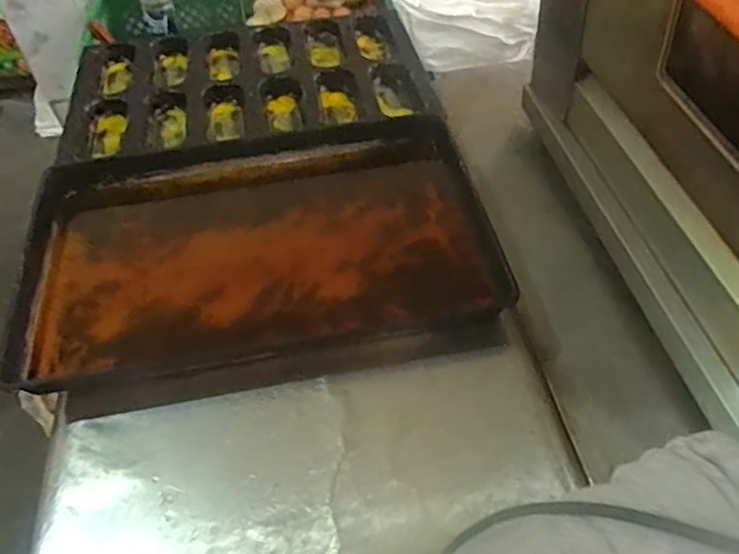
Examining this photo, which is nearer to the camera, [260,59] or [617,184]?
[617,184]

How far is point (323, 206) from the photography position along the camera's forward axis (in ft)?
3.260

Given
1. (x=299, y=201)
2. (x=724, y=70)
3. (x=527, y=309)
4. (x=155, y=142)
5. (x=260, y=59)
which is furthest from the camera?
(x=260, y=59)

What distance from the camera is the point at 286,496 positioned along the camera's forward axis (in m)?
0.671

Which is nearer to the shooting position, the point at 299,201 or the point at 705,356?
the point at 705,356

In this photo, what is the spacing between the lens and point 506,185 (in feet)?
3.360

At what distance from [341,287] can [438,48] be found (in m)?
0.726

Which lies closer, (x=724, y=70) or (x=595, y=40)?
(x=724, y=70)

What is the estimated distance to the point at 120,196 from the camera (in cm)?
103.2

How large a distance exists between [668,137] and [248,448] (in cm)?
59.6

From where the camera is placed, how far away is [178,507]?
67.1 centimetres

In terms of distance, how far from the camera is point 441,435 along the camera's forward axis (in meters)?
0.723

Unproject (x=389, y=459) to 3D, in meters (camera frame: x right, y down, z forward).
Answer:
(0.022, 0.196, 0.699)

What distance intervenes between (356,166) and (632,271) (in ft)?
1.498

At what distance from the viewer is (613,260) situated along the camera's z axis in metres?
0.888

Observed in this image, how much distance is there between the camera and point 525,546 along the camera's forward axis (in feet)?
0.839

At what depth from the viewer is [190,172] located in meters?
1.049

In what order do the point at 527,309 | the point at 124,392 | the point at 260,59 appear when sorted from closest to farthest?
1. the point at 124,392
2. the point at 527,309
3. the point at 260,59

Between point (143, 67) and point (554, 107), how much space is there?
30.59 inches

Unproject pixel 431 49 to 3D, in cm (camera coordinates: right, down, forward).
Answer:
(12.8, -46.9, 137.5)

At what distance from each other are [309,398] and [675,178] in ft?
1.634

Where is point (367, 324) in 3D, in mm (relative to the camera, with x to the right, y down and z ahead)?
(-2, 59, 818)
